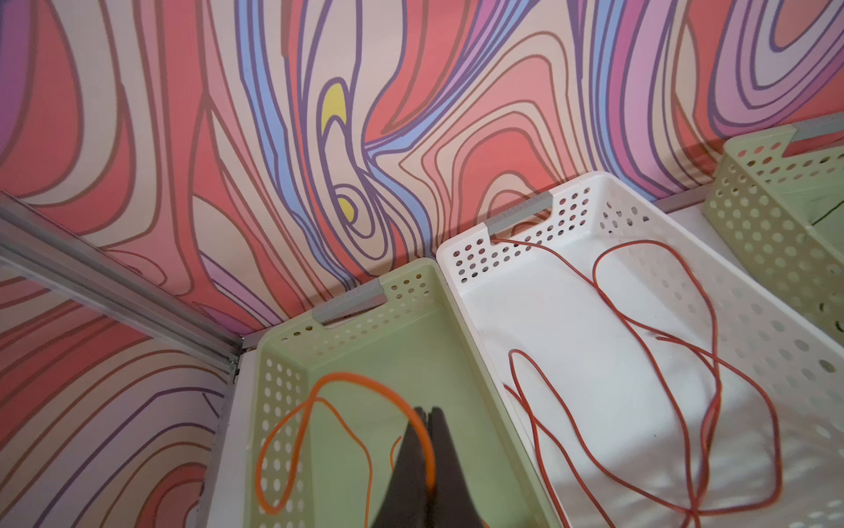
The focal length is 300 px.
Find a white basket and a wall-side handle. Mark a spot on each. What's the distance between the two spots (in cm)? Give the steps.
White basket: at (529, 306), depth ≈ 34.3 cm
Wall-side handle: at (540, 202), depth ≈ 32.7 cm
Gap across the image ≈ 11.1 cm
Depth gap = 34.3 - 32.7 = 1.6 cm
Distance = sqrt(gap across the image^2 + depth gap^2) = sqrt(11.1^2 + 1.6^2) = 11.2 cm
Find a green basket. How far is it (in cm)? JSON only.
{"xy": [775, 210], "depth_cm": 26.4}
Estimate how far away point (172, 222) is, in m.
0.312
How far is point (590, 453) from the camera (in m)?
0.252
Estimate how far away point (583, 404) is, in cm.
27.6
